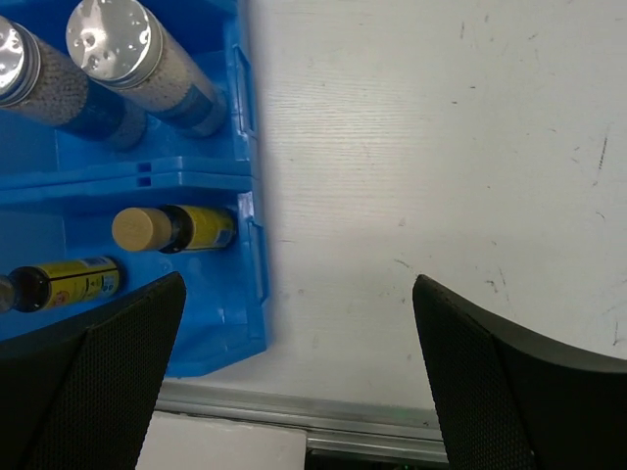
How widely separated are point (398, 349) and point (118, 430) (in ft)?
1.015

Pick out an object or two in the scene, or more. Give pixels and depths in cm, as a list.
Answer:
- metal rail (295, 422): 38.8 cm
- cylinders (148, 67): 25.2 cm
- slim bottles (62, 282): 31.3 cm

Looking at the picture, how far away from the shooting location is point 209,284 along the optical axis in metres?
0.390

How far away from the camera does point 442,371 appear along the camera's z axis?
11.5 centimetres

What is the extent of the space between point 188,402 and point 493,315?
0.378 m

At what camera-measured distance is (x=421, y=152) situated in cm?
36.7

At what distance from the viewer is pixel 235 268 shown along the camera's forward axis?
38.6cm

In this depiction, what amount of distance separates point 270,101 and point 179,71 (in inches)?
4.64

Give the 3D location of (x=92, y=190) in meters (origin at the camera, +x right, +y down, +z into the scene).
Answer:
(-0.167, -0.038, 0.286)

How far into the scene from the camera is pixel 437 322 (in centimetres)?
12.0

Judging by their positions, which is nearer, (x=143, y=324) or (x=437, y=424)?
(x=143, y=324)

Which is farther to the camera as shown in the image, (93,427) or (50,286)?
(50,286)

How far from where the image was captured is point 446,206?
1.199 feet

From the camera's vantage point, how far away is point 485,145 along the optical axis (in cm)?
36.1

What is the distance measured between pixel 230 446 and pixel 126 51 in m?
0.362

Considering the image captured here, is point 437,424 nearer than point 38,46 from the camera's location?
No

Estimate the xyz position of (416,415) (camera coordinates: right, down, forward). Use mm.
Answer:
(102, 172, 376)

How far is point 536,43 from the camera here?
13.94 inches
